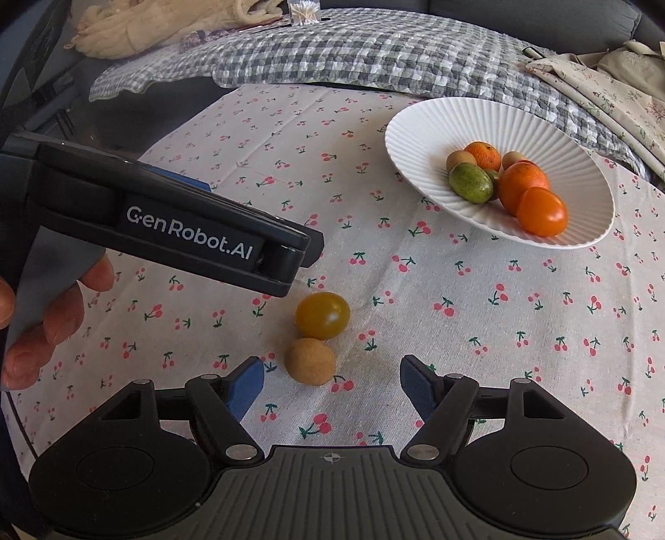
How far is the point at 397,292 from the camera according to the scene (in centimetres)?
20.0

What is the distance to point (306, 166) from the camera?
28.7 cm

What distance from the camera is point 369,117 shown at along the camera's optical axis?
326mm

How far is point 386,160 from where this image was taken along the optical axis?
0.909 feet

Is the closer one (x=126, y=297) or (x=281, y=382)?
(x=281, y=382)

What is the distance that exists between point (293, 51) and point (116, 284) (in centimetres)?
44.4

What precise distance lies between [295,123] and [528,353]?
344 mm

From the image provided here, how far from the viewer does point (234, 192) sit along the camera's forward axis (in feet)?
0.916

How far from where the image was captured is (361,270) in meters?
0.212

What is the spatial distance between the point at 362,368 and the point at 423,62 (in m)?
0.403

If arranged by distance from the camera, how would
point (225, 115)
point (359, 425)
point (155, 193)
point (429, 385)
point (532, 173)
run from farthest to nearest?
point (225, 115)
point (532, 173)
point (359, 425)
point (429, 385)
point (155, 193)

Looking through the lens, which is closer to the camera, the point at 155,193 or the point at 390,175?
the point at 155,193

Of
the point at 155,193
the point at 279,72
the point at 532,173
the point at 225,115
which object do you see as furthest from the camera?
the point at 279,72

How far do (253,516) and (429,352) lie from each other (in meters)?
0.153

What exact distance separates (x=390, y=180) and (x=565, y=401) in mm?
223

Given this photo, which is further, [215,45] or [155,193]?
[215,45]

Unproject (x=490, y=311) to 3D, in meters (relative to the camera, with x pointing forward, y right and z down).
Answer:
(0.185, 0.103, 0.016)

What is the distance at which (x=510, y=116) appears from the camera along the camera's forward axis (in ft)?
0.844

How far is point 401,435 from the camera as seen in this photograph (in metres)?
0.151

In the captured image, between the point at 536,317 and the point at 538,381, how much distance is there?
0.151 ft

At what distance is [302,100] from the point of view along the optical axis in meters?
0.376

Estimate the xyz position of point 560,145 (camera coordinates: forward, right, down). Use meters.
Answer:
(0.229, 0.231, -0.145)

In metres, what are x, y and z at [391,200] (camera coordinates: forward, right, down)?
(0.246, 0.048, -0.071)
